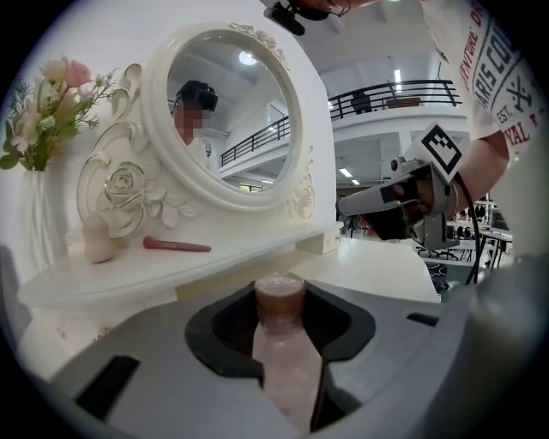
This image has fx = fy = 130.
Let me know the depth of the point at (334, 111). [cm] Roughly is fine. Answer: about 276 cm
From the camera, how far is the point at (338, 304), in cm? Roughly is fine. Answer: about 6 cm
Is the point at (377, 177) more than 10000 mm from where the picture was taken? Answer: no
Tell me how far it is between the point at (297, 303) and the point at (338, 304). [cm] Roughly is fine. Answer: about 3 cm
